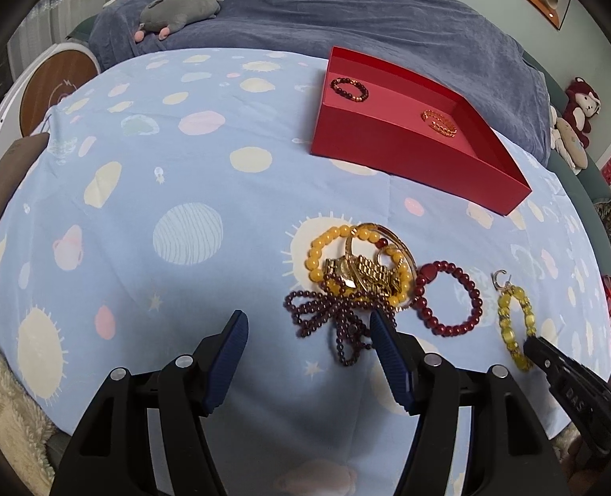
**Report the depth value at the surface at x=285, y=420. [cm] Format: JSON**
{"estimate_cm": 9.8}

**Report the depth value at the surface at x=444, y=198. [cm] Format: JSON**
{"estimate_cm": 20.1}

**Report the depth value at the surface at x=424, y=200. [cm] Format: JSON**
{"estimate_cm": 19.2}

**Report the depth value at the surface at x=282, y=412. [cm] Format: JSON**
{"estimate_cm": 10.0}

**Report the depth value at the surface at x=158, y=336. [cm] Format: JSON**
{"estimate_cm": 10.6}

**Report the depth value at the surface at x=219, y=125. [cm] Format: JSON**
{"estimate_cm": 19.9}

